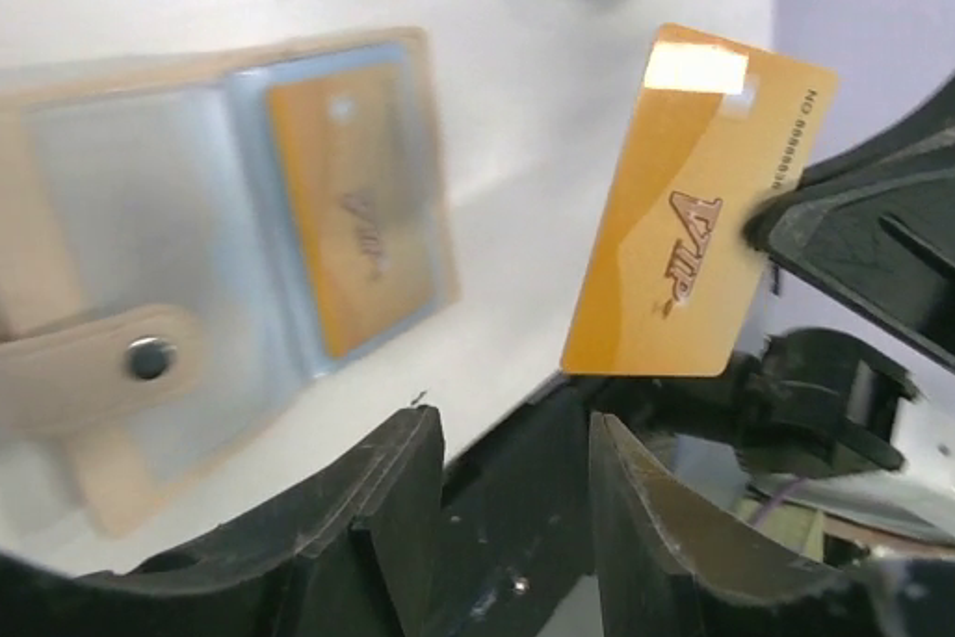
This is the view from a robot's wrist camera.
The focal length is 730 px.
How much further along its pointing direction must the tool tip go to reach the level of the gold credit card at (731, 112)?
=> 0.067 m.
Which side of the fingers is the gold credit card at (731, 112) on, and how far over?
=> 0.050 m right.
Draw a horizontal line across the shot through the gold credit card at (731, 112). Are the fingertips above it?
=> No.
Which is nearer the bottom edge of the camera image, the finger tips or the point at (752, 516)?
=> The point at (752, 516).
